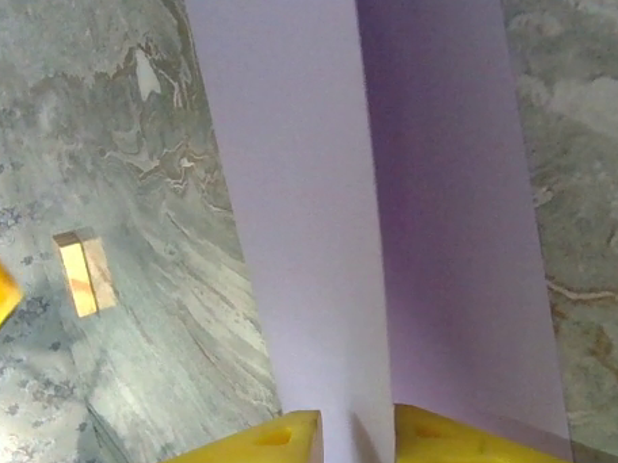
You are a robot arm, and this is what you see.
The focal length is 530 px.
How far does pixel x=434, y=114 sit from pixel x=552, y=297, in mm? ~34 mm
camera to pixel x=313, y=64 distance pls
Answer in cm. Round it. ~11 cm
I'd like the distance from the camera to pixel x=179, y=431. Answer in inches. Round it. ~12 in
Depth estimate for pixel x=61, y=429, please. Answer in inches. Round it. ~28 in
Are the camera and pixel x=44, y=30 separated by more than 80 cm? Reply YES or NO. NO
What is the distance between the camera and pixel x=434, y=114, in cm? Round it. ~9 cm
